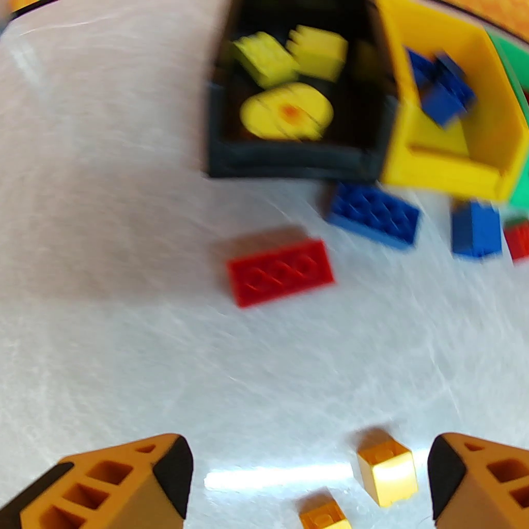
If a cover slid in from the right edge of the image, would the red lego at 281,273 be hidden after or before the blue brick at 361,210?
after
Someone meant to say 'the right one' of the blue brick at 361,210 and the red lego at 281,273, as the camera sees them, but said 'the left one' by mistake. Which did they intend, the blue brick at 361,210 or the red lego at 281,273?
the blue brick
